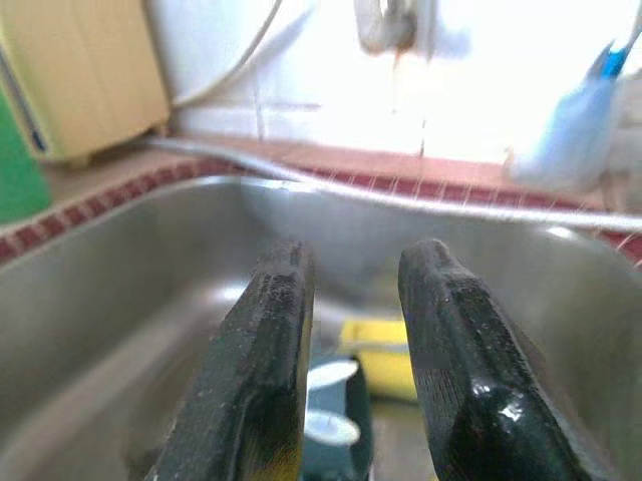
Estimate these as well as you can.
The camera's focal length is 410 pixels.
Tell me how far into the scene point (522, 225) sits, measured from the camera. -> I'd say 277 mm.
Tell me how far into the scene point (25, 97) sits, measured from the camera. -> I'd say 338 mm.
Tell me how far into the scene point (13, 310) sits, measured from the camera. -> I'd say 296 mm.
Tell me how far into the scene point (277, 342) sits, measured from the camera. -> I'd say 60 mm.
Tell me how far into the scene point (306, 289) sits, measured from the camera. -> I'd say 76 mm.
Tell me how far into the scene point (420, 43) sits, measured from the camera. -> I'd say 345 mm.
